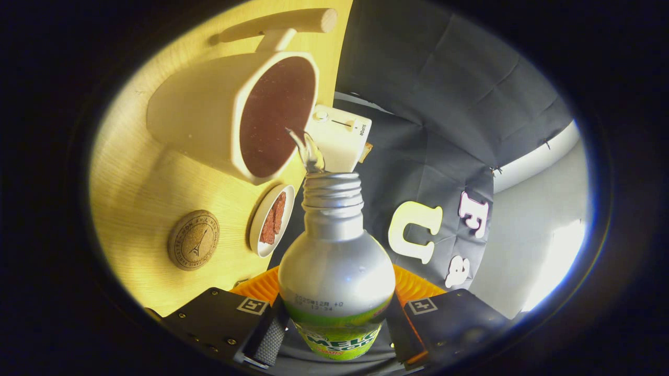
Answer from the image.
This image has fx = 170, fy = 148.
### Give me the range from the camera to the bottle @ (334, 261). I need it in centimetres. Roughly is fine. Say it as you would aloud.
eight centimetres

### Need depth of the point at (323, 137) from the camera. I need it in centimetres. Roughly is fine. Say it as you would aloud.
thirty-five centimetres

### Camera-wise, the point at (319, 215) or the point at (262, 187), which is closer?
the point at (319, 215)

### Quick one: depth of the point at (402, 134)? I need it in centimetres. Roughly is fine. Say it as you would aloud.
eighty-eight centimetres

### Range to the point at (424, 101)? I need it in centimetres. Roughly is fine. Say it as you would aloud.
seventy-two centimetres

### Please identify which of the point at (193, 182) and the point at (417, 188) is nearest the camera.
the point at (193, 182)

